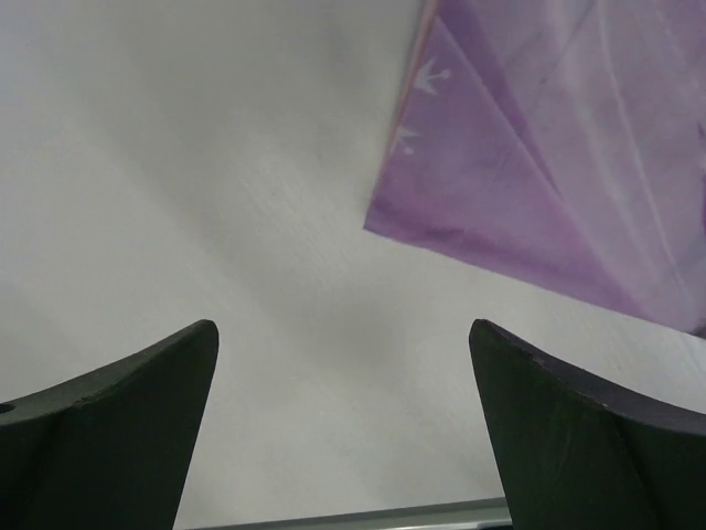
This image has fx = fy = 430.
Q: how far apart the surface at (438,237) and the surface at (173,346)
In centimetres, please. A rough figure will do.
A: It comes to 13 cm.
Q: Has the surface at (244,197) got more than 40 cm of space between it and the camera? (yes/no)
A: No.
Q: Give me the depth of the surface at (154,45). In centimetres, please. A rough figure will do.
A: 18 cm from the camera.
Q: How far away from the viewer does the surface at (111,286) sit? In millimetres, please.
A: Roughly 282 mm from the viewpoint.
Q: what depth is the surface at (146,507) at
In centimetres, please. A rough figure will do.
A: 10 cm or so.
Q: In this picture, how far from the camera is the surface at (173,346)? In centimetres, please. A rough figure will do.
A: I'd estimate 11 cm.
